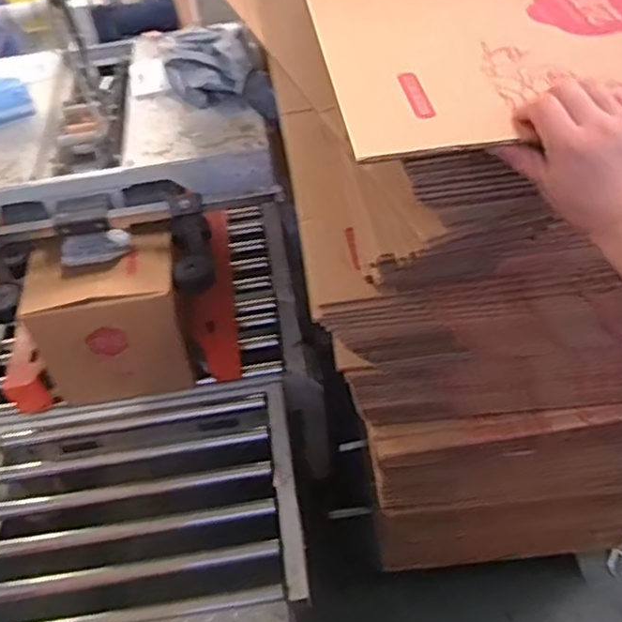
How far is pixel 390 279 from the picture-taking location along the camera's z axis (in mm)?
724

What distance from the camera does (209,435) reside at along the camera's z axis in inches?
56.23

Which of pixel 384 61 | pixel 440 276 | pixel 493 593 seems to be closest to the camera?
pixel 384 61

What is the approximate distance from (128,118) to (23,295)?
0.416m

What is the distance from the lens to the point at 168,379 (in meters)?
1.343

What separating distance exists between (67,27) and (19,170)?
0.269 metres

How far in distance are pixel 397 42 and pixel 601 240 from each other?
280 millimetres

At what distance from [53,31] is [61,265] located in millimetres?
398

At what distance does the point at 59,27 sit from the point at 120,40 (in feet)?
1.552

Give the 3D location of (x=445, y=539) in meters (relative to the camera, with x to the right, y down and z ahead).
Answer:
(0.315, 0.538, 1.523)

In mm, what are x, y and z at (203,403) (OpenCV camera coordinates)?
(-230, 199, 1378)

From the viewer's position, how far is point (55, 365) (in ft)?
4.169

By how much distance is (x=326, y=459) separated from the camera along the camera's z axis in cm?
167.0

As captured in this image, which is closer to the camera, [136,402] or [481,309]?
[481,309]

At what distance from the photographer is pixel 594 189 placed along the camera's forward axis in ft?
1.582

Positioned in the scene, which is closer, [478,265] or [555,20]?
[555,20]

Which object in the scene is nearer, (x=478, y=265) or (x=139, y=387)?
(x=478, y=265)

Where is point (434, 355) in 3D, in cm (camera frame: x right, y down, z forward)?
(16.5, 5.9, 87.1)

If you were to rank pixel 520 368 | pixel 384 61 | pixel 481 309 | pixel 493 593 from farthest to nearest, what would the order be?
pixel 493 593 > pixel 520 368 > pixel 481 309 > pixel 384 61

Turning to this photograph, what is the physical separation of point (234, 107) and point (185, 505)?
78.4cm

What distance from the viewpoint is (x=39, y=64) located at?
1.499 meters

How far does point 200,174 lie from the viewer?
3.880 feet

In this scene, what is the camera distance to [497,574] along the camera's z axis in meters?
1.623
